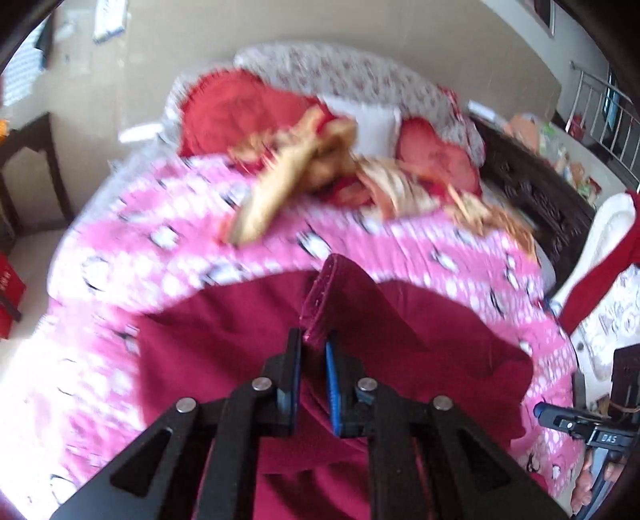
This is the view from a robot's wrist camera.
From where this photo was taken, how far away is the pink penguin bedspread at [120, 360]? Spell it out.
seventeen centimetres

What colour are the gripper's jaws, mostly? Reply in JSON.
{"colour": "black"}

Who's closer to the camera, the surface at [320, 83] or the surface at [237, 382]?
the surface at [237, 382]

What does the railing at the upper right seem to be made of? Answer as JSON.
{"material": "metal"}

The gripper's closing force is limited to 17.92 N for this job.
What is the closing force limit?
The closing force limit is 17.92 N.

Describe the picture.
A black gripper holds a maroon cloth over a bed with a pink penguin-print cover, pillows and a heap of tan and red fabric.

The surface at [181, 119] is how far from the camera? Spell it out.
sixty-one centimetres

